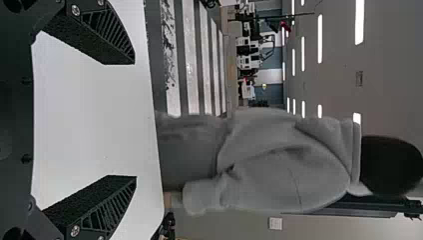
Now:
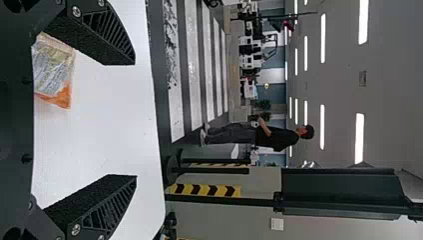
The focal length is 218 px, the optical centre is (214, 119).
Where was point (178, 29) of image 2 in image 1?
[175, 30]
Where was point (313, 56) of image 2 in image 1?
[310, 56]
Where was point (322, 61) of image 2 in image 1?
[319, 61]
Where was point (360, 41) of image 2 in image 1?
[356, 41]
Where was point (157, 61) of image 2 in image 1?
[155, 62]
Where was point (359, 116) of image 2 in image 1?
[356, 116]
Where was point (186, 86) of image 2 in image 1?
[183, 86]
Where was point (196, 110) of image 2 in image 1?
[194, 110]
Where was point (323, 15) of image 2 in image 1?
[320, 16]
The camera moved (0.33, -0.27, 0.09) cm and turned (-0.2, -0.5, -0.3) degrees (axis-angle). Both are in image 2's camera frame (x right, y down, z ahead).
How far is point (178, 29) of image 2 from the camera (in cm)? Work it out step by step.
In image 1: (175, 30)
Lens distortion: small
Corrected for the turn = (175, 30) rotated by (0.2, 0.5, 0.3) degrees = (177, 29)
Shift in x = 177 - 178 = -1 px, too small to triangulate
Estimated depth: about 278.1 cm
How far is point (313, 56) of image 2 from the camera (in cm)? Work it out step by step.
In image 1: (310, 56)
Lens distortion: small
Corrected for the turn = (310, 56) rotated by (0.2, 0.5, 0.3) degrees = (313, 55)
Shift in y = 55 - 56 = -1 px, too small to triangulate
Estimated depth: about 693.3 cm
